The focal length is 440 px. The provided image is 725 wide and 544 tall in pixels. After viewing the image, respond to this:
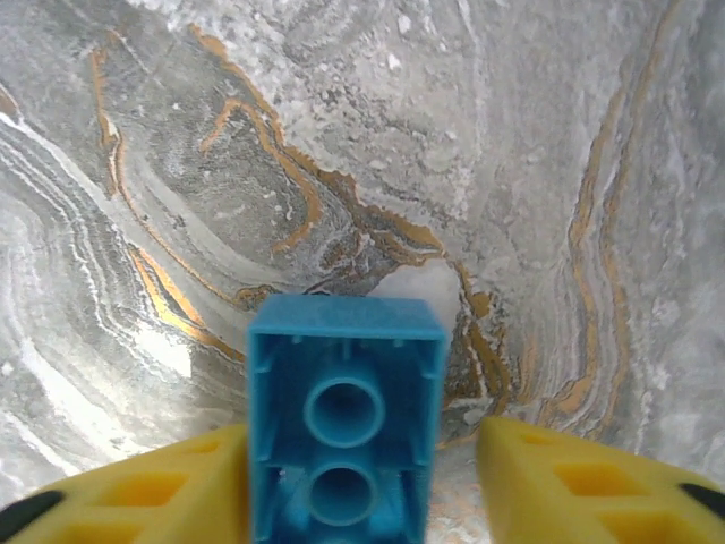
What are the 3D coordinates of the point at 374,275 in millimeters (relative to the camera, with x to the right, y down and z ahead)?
(2, 1, 92)

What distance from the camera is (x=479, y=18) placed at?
0.268 ft

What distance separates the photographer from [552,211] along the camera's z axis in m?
0.090

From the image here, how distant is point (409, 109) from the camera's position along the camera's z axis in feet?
0.278

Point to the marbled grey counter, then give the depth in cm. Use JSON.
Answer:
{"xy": [340, 147], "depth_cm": 8.6}

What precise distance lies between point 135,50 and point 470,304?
8.1cm

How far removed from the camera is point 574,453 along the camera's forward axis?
72 millimetres

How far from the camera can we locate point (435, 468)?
0.103 metres

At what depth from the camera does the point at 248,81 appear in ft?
0.271

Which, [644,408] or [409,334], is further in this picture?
[644,408]

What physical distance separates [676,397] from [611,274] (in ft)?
0.114

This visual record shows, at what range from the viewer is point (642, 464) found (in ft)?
0.223

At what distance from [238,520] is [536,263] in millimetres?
76

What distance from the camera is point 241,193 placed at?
0.087 m

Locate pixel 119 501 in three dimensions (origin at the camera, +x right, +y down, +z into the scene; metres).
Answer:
(-0.038, 0.035, 0.067)

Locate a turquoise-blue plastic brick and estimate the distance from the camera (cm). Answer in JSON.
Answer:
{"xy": [346, 419], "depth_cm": 7.4}

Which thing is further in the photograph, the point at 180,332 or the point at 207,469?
the point at 180,332
